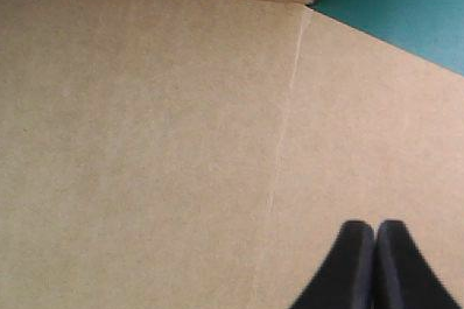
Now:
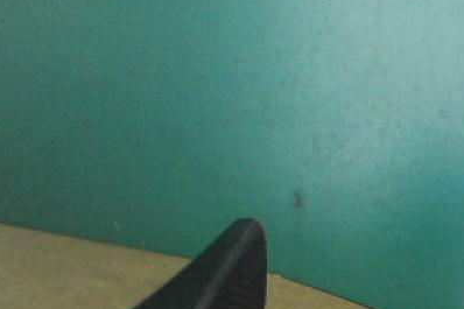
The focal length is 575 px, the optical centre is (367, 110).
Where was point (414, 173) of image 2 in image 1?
out of view
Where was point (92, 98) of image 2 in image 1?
out of view
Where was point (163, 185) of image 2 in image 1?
out of view
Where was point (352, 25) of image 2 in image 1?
out of view
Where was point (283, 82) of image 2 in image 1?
out of view
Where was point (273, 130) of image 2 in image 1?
out of view
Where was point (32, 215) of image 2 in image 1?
out of view
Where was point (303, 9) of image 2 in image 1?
out of view
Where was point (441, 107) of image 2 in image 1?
out of view
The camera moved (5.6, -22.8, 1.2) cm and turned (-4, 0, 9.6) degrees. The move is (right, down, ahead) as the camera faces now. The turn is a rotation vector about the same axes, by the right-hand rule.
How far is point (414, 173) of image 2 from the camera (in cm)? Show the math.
Same point in image 1: out of view, so can't triangulate
Depth by eye ≈ 27.3 cm
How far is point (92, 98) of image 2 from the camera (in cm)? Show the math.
Same point in image 1: out of view, so can't triangulate
Depth by eye ≈ 30.0 cm
